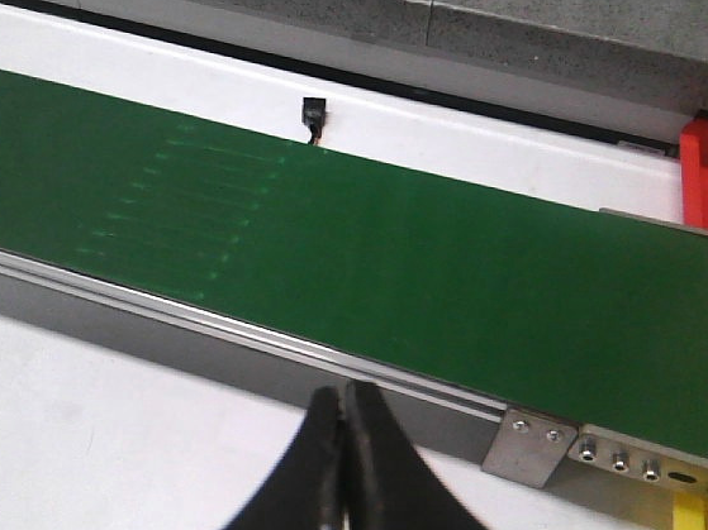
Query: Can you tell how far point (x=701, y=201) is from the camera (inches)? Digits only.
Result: 18.0
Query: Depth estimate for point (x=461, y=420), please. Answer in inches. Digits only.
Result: 12.5
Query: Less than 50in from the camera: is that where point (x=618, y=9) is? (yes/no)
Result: yes
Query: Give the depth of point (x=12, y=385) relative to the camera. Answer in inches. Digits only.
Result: 14.4
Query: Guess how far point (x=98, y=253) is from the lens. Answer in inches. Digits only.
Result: 13.5
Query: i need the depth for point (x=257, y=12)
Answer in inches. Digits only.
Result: 22.0
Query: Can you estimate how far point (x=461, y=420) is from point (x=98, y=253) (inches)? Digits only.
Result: 8.5
